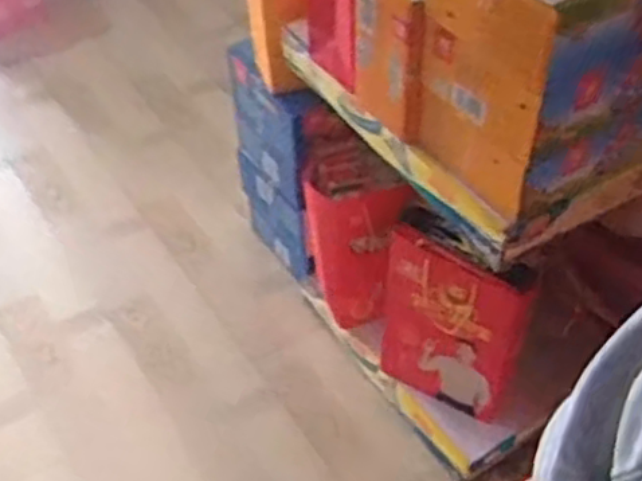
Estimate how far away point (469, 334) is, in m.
1.458
